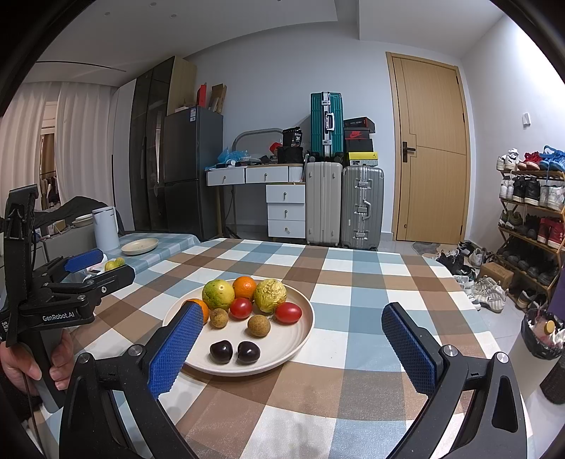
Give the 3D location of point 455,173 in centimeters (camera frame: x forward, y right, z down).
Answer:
(219.5, 219.9, -95.5)

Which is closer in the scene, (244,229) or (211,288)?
(211,288)

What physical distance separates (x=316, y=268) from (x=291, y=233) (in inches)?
69.35

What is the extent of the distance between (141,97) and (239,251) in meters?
3.157

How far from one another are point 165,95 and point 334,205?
8.205 ft

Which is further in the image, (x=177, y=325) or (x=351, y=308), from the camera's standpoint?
(x=351, y=308)

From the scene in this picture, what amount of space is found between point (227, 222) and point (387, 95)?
8.577ft

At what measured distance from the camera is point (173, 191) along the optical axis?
87.94 inches

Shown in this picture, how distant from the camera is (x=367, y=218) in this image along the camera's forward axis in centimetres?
204.4

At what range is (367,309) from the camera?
0.315 meters

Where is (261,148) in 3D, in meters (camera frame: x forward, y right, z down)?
(2.401, -0.374, -1.143)

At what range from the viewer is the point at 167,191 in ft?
7.424

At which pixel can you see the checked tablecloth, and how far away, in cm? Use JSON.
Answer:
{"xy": [353, 282], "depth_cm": 40.3}

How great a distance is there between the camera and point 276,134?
2327mm

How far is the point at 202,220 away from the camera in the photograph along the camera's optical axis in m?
2.226

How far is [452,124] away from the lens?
197.0cm

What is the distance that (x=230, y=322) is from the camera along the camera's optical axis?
28.2 centimetres

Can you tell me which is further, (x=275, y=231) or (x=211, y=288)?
(x=275, y=231)
